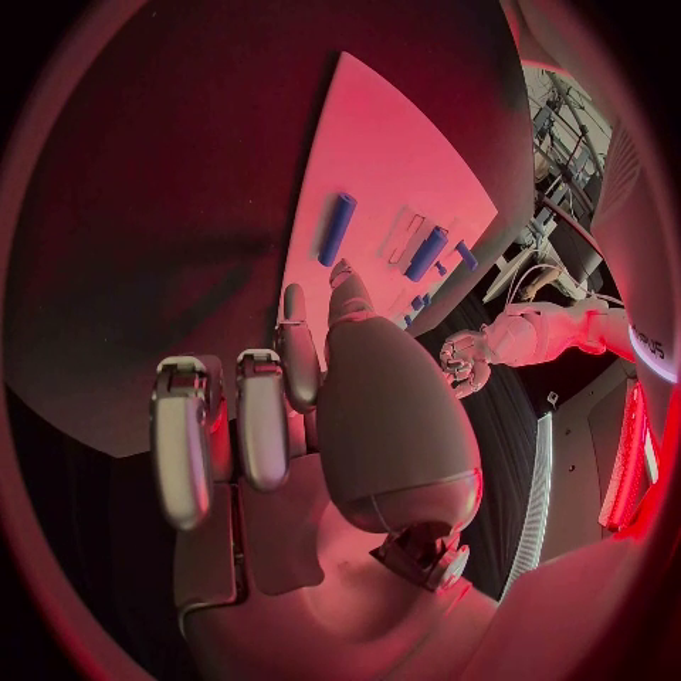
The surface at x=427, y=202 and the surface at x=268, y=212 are sixteen centimetres apart.
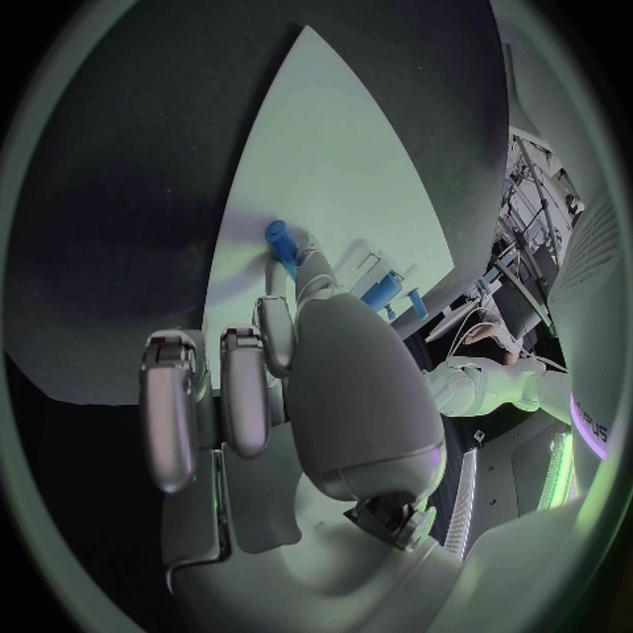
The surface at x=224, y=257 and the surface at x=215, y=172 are five centimetres apart.
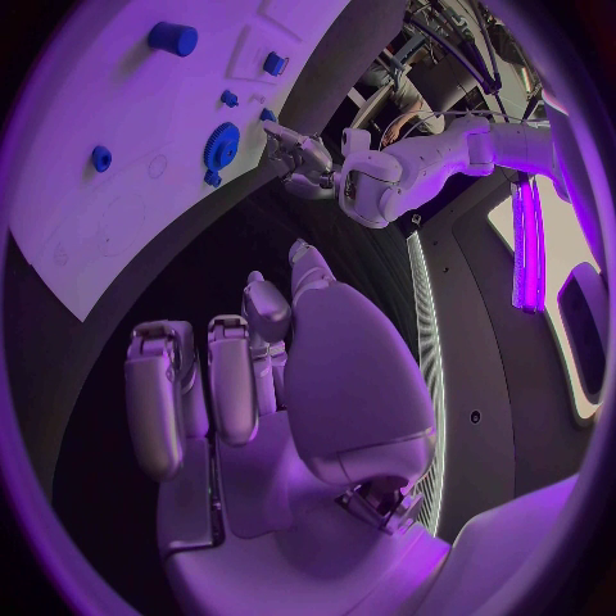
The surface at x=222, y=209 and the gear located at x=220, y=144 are twenty-one centimetres apart.
